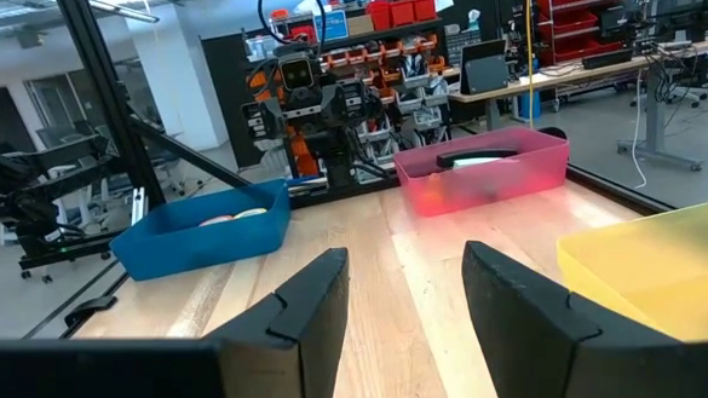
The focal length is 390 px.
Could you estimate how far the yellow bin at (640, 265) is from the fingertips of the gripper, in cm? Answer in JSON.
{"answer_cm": 34.2}
